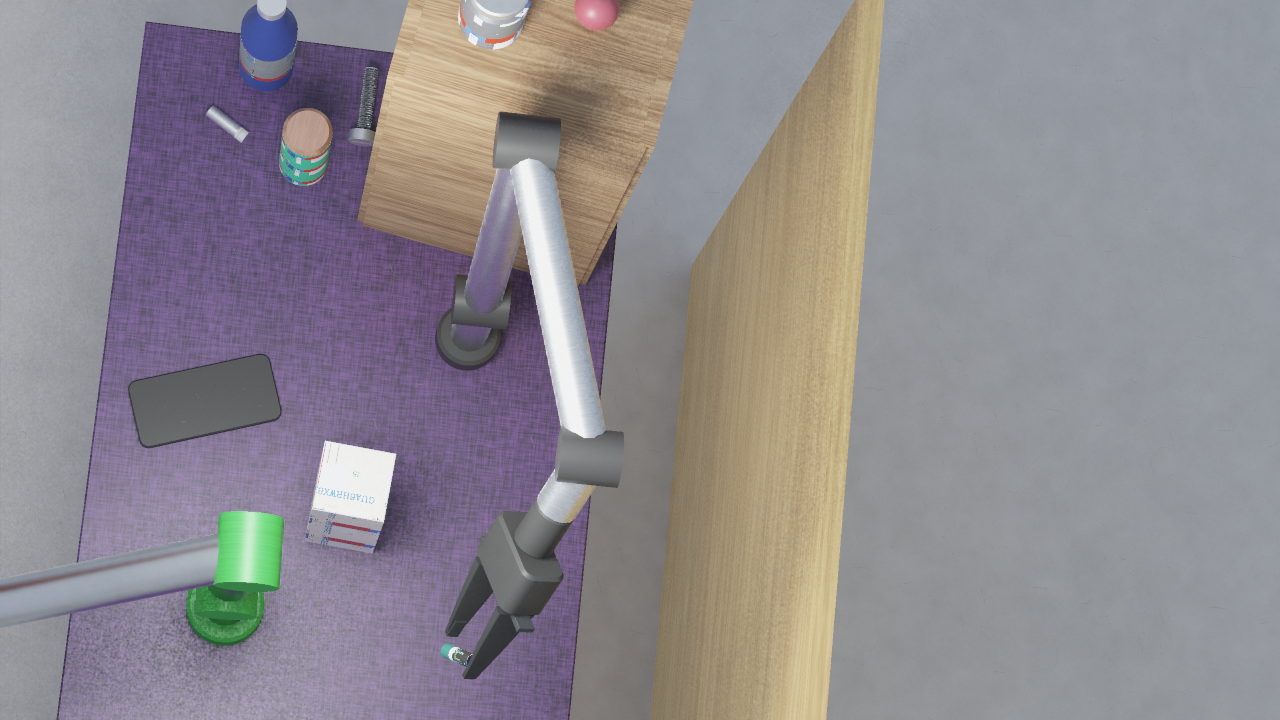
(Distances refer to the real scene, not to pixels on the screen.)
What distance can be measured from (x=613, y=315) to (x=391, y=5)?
1.700 ft

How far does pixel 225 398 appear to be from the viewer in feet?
12.654

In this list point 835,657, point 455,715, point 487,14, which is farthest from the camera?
point 835,657

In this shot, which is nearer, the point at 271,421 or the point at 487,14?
the point at 487,14

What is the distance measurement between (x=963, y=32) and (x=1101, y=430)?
0.582m

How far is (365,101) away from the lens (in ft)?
12.895

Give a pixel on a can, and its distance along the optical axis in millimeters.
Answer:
(305, 146), 3796 millimeters

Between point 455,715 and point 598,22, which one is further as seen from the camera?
point 455,715

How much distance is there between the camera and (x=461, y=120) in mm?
3442

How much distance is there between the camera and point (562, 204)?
3.637 m

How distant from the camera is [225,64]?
394.1 centimetres

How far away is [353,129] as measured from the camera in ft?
12.855

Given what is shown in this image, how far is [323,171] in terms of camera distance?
390.1cm

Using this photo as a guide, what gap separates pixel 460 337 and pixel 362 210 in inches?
7.14

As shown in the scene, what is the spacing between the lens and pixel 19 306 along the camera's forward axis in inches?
185.02

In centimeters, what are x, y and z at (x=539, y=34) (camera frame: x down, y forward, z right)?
(-30.8, 339.2, -9.5)

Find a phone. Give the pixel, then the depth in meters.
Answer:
(204, 400), 3.854 meters

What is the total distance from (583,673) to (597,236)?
111.3 centimetres

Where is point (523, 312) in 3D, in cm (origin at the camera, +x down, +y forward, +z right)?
(-5.2, 392.7, -12.7)
